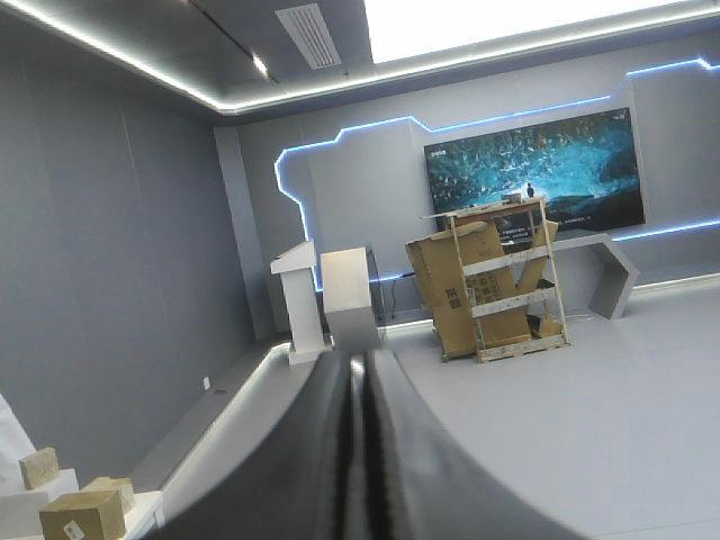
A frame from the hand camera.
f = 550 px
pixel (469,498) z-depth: 6.7 cm
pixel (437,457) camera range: 7.7 cm
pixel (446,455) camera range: 7.7 cm
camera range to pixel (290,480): 7.1 cm
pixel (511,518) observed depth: 6.4 cm
